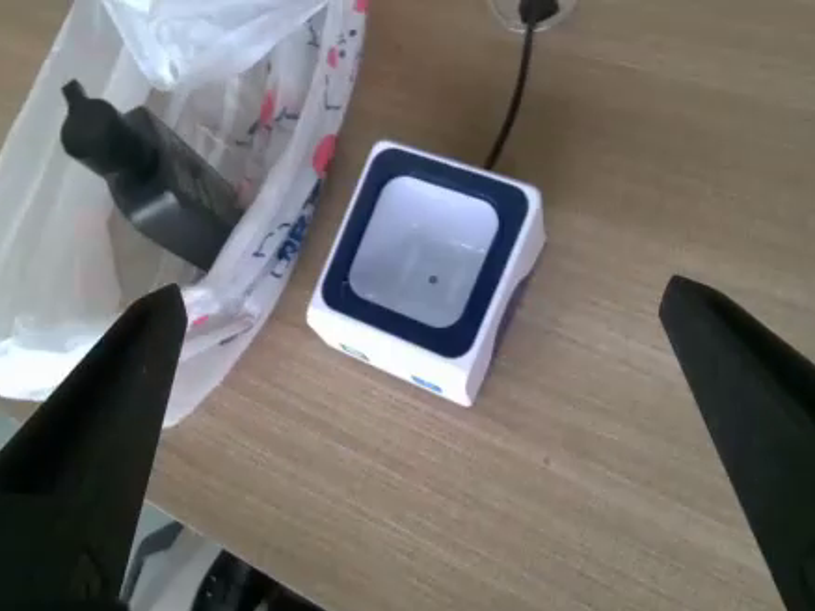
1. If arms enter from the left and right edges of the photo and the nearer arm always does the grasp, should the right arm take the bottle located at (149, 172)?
No
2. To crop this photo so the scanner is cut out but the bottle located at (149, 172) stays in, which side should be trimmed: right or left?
Right
